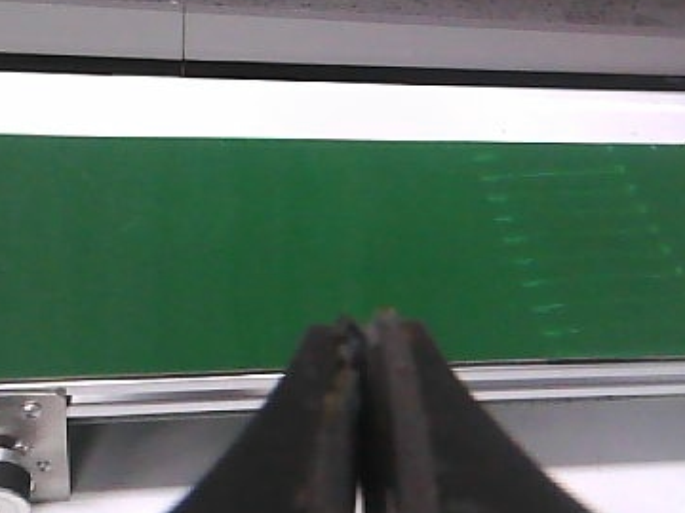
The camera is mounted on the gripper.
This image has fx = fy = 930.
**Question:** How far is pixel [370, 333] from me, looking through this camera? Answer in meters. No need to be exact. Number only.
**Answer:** 0.12

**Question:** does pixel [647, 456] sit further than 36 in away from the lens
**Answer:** No

